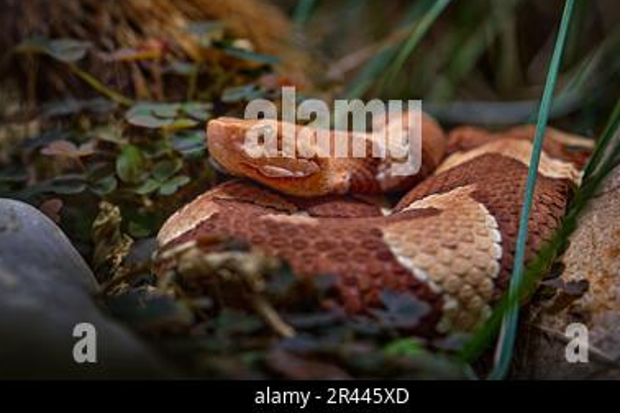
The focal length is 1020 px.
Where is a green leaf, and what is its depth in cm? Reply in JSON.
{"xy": [56, 48], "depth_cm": 36.6}
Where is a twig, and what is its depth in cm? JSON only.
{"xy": [592, 351], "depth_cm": 25.8}
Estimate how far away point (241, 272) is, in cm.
25.1
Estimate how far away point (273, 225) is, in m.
0.279
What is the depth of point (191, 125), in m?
0.342
